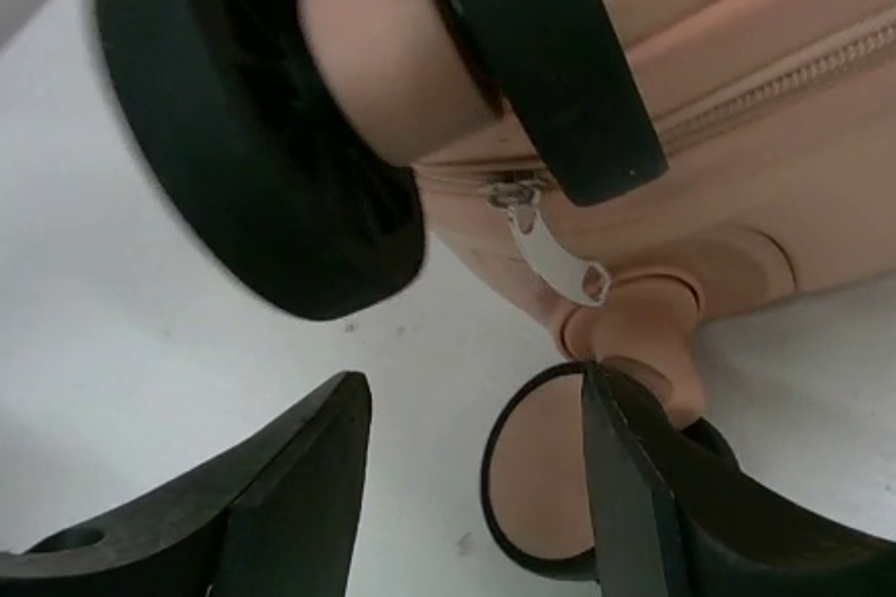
The distance between the lens and the black wheel @ (257, 114) is 82 mm.
Seen from the wrist camera, the black wheel @ (257, 114) is offset from the fingertips by 20 mm left.
